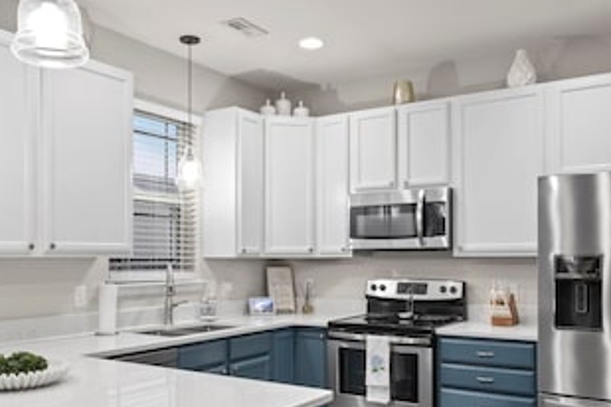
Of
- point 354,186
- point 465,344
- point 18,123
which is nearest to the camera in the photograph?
point 18,123

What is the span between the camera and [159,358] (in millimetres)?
3296

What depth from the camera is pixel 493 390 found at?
3.62 metres

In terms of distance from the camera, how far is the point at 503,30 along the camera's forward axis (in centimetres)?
404

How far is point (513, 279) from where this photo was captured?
4275 mm

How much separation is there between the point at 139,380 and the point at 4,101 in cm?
158

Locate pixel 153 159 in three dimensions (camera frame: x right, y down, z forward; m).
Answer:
(-1.05, -0.30, 4.34)

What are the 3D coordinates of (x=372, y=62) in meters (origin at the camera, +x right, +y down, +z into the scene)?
(0.50, -1.03, 4.67)

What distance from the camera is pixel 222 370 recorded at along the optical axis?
3.73 m

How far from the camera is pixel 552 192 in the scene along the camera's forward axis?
3329 mm

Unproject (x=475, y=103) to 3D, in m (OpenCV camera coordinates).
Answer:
(1.13, -0.66, 4.20)

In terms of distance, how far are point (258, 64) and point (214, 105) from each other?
0.47 metres

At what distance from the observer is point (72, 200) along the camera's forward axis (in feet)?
10.7

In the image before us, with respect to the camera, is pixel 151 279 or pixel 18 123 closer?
pixel 18 123

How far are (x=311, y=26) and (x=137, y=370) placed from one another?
2413 mm

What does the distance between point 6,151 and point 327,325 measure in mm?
2327

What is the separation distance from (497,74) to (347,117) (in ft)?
3.65

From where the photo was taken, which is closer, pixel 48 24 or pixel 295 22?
pixel 48 24

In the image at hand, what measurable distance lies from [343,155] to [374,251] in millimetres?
773

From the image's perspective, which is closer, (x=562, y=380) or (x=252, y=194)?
(x=562, y=380)

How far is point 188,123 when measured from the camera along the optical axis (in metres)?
4.59

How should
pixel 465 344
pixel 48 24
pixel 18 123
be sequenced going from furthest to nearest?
pixel 465 344 > pixel 18 123 > pixel 48 24

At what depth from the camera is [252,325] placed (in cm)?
421
